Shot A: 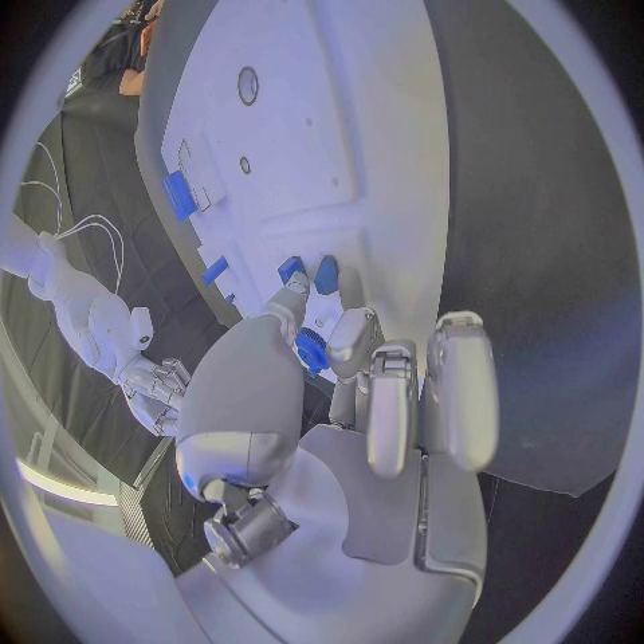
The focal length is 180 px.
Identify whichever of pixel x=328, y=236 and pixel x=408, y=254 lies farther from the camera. Pixel x=328, y=236.
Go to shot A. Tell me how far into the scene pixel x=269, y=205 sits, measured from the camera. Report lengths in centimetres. 13.5 cm.
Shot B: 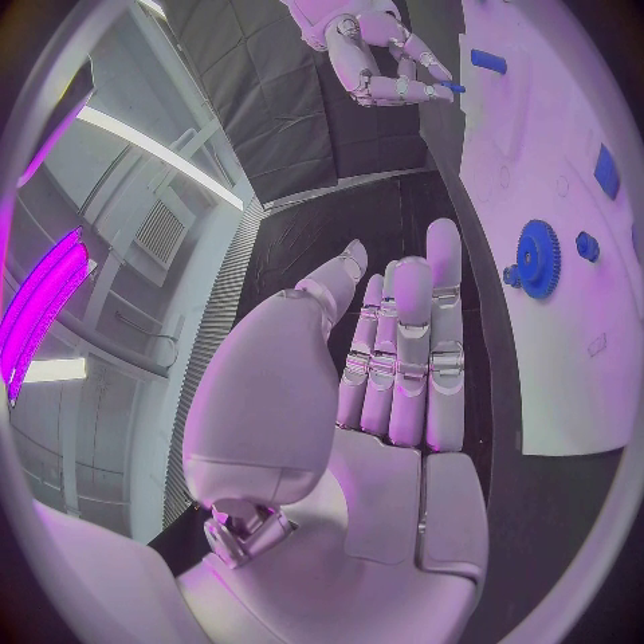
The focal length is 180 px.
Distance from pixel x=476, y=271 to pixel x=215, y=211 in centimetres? 267.0 cm.
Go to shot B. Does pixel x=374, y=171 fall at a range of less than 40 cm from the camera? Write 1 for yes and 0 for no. 0
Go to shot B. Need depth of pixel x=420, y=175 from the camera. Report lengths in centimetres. 90.5 cm.
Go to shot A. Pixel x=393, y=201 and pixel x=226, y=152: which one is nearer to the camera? Pixel x=393, y=201.
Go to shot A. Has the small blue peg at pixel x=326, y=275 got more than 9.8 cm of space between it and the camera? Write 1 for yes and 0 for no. 1
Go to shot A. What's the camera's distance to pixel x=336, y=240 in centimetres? 12.1 cm.
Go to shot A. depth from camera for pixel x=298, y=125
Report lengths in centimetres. 8.2 cm.
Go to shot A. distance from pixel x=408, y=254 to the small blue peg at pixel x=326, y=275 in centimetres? 5.5 cm.
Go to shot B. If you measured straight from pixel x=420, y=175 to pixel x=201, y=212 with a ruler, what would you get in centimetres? 256.8 cm.
